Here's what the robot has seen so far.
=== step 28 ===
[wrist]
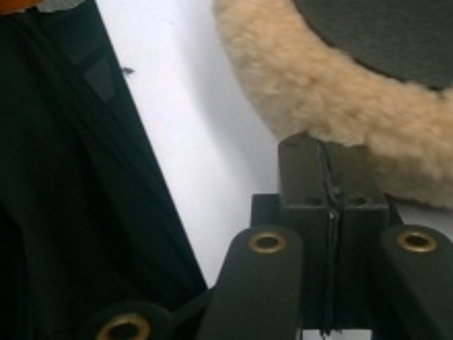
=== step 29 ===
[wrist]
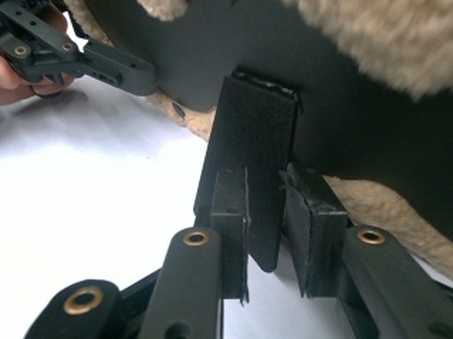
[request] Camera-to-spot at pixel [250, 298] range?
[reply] 13.2 centimeters
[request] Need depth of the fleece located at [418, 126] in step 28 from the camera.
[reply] 9.0 centimeters
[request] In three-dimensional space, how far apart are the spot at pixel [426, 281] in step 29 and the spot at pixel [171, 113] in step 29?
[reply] 18.9 centimeters
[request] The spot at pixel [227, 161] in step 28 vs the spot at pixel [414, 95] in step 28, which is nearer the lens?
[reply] the spot at pixel [414, 95] in step 28
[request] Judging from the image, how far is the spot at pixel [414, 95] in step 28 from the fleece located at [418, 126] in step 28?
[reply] 0.8 centimeters
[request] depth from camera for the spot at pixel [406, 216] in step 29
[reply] 12.8 centimeters
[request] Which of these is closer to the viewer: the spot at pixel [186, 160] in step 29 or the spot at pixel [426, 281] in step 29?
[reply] the spot at pixel [426, 281] in step 29
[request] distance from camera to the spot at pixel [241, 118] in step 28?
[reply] 12.9 centimeters
